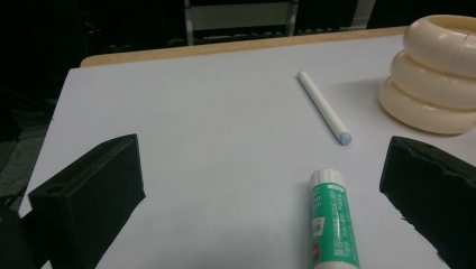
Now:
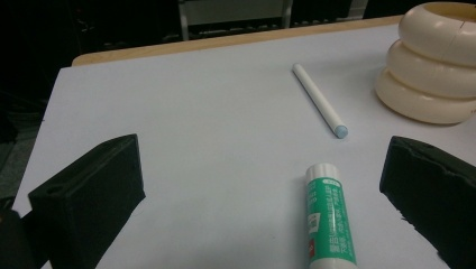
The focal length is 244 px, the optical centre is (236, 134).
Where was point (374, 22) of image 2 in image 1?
[378, 33]
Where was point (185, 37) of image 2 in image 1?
[190, 42]
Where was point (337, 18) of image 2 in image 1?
[340, 27]
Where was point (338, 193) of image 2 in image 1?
[342, 198]
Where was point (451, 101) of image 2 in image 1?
[454, 112]
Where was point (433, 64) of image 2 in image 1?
[437, 75]
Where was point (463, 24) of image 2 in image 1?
[466, 37]
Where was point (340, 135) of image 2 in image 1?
[344, 141]
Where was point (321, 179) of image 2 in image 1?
[326, 185]
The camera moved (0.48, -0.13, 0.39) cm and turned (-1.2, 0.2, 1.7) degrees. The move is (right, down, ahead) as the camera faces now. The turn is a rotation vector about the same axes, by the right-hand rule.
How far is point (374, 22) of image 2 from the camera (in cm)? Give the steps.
Match in image 1: (378, 33)
Lens distortion: small
Corrected for the turn = (378, 33) rotated by (1.2, -0.2, -1.7) degrees = (375, 23)
Disparity in x = 375 − 374 = 1 px, too small to triangulate
Depth by eye ≈ 57.5 cm
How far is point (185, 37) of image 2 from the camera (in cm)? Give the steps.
Match in image 1: (190, 42)
Lens distortion: small
Corrected for the turn = (190, 42) rotated by (1.2, -0.2, -1.7) degrees = (186, 37)
Disparity in x = 186 − 185 = 1 px, too small to triangulate
Depth by eye ≈ 163.7 cm
